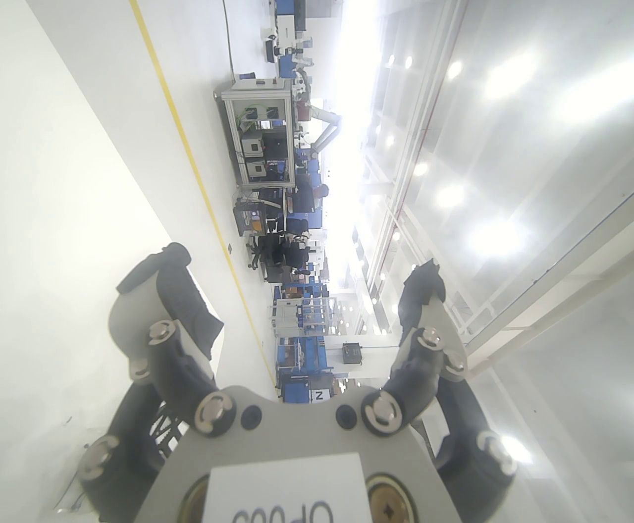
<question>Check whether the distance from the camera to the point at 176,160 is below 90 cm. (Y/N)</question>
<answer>N</answer>
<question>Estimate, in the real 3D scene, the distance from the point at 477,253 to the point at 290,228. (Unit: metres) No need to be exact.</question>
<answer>about 3.65 m</answer>
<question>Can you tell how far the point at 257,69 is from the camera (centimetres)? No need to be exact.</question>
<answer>about 416 cm</answer>
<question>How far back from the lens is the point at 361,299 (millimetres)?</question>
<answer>about 6910 mm</answer>
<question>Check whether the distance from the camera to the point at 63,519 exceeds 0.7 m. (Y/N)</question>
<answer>N</answer>
